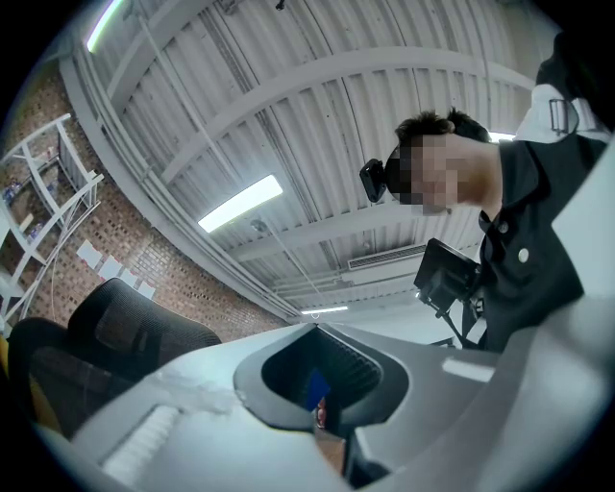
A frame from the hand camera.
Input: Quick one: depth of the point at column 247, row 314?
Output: 2.81 m.
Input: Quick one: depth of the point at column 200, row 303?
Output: 1.94 m.
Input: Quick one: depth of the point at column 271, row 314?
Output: 3.52 m.
